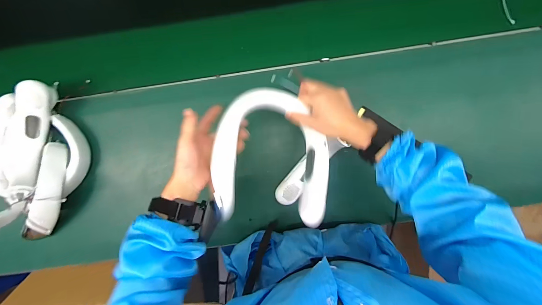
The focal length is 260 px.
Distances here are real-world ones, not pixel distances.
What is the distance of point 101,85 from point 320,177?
0.547 m

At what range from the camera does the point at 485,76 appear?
1.976 ft

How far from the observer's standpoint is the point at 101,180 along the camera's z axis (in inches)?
24.65

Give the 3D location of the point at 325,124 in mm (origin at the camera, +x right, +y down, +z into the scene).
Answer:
(89, -46, 425)

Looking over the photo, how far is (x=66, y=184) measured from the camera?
1.874 ft

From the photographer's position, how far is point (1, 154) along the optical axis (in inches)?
22.22

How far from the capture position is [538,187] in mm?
670

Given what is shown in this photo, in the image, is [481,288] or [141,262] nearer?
[481,288]

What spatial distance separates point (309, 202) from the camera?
430 millimetres

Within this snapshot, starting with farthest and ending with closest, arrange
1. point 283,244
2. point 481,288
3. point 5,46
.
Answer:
1. point 5,46
2. point 283,244
3. point 481,288

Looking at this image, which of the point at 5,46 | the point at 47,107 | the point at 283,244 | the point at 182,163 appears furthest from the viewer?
the point at 5,46

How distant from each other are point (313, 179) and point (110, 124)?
494 mm

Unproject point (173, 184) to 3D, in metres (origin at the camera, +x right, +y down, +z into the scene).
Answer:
(-0.139, 0.046, 0.372)

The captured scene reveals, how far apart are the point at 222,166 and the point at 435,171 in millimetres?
294

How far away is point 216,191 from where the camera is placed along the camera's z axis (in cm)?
36.5

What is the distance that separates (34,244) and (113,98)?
413 mm

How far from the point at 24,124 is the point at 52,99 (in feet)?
0.267

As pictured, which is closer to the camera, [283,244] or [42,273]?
[283,244]

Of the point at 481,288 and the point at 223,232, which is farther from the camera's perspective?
the point at 223,232

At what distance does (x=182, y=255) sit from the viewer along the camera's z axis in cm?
36.2

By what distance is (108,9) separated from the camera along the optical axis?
22.33 inches

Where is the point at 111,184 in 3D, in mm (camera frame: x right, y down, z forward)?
(-386, 77, 632)

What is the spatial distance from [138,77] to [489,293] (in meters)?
0.755
